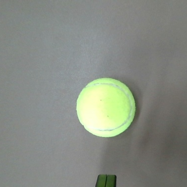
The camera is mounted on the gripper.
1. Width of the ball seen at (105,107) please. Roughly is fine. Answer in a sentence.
I'd put it at 3 in.
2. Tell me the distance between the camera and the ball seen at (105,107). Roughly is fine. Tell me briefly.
Roughly 8 in.
